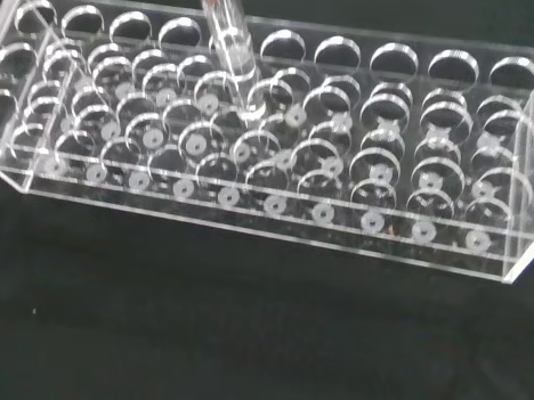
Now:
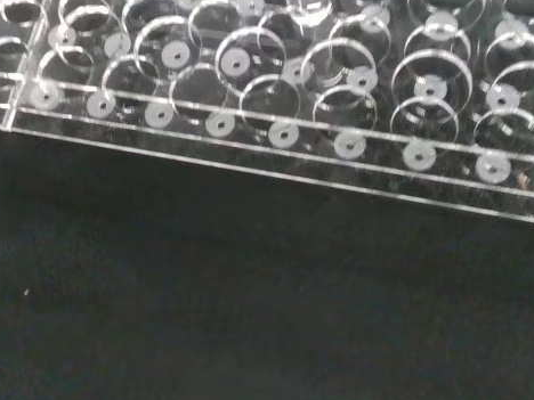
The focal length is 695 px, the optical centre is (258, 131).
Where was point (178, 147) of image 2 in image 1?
[152, 204]
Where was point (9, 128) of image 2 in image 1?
[27, 190]
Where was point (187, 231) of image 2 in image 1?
[156, 266]
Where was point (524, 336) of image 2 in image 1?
[390, 338]
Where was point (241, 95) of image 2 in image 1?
[197, 166]
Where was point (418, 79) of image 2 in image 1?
[319, 159]
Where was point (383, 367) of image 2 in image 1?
[293, 361]
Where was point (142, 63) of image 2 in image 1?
[129, 144]
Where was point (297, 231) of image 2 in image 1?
[235, 266]
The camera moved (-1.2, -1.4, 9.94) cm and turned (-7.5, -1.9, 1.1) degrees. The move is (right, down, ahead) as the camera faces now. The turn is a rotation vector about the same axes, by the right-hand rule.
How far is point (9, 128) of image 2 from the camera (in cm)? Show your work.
In image 1: (27, 190)
Lens distortion: small
Without the rotation = (27, 190) rotated by (7.5, 1.9, -1.1) degrees = (53, 103)
Shift in x = 53 − 9 = 44 px
Pixels from centre = 53 − 258 = -205 px
Depth = (focal length × move right − pixels from centre × move ahead) ÷ shift = (695 × (-1.2) − (-205) × 9.94) ÷ 44 = (-834 − (-2037.7)) ÷ 44 = 1203.7 ÷ 44 = 27.4 cm
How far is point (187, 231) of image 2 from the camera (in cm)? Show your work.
In image 1: (156, 266)
Lens distortion: small
Without the rotation = (156, 266) rotated by (7.5, 1.9, -1.1) degrees = (183, 175)
Shift in y = 175 − 231 = -56 px
Pixels from centre = 175 − 131 = 44 px
Depth = (focal length × move down − pixels from centre × move ahead) ÷ shift = (695 × (-1.4) − 44 × 9.94) ÷ (-56) = (-973 − 437.36) ÷ (-56) = -1410.36 ÷ (-56) = 25.2 cm
